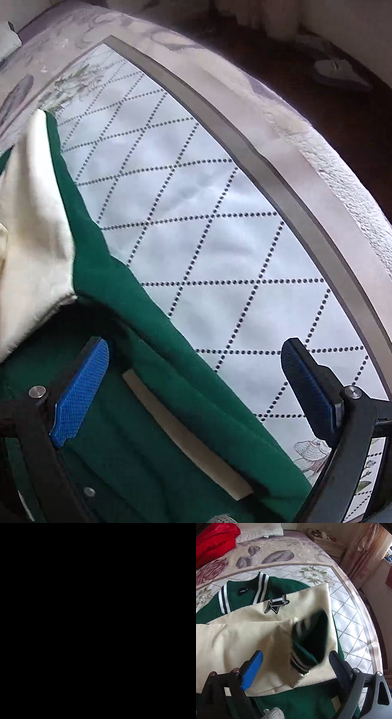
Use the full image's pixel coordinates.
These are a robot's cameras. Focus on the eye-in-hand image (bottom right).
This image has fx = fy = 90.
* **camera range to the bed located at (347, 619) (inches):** 10.5
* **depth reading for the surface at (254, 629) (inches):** 6.5
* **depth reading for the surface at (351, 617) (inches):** 10.8
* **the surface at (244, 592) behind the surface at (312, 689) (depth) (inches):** 4.2
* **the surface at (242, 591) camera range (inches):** 10.5
